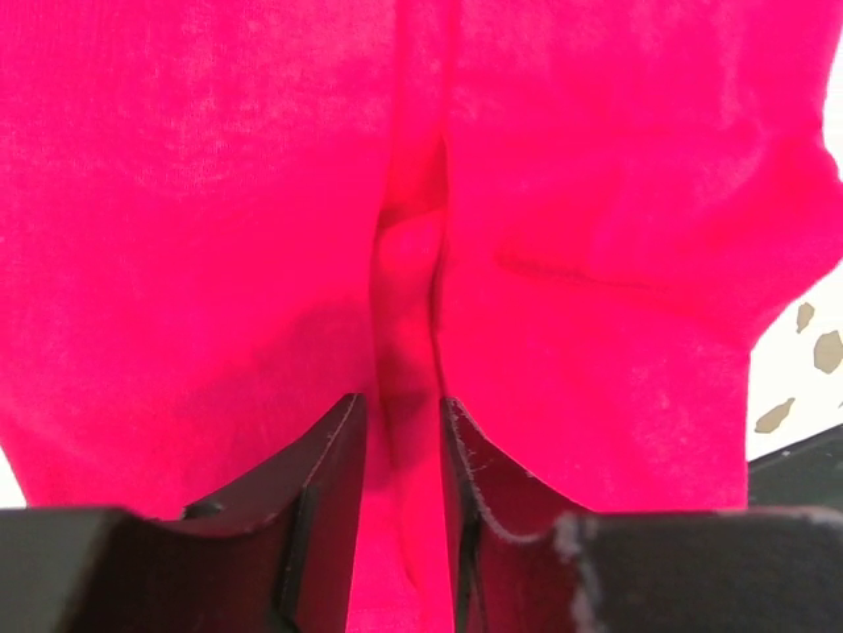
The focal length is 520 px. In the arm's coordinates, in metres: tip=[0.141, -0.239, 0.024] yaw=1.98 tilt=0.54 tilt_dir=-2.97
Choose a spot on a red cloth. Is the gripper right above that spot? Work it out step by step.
Red cloth: pixel (593, 190)
Where the gripper would land: (398, 389)
Error right in the picture ≈ 0.055 m
Error up in the picture ≈ 0.060 m
Picture right, in the arm's axes = (cos(yaw), sin(yaw)) = (cos(1.98), sin(1.98)) = (-0.398, 0.917)
Picture up, in the arm's axes = (-sin(yaw), cos(yaw)) = (-0.917, -0.398)
Move = error right × picture right + error up × picture up = 0.055 × (-0.398, 0.917) + 0.060 × (-0.917, -0.398) = (-0.077, 0.027) m
New position = tip + move = (0.141, -0.239) + (-0.077, 0.027) = (0.064, -0.212) m
Distance to move = √((-0.077)² + 0.027²) = 0.082 m
Lined up (within 0.02 m)? 0.082 ≥ 0.02, so no
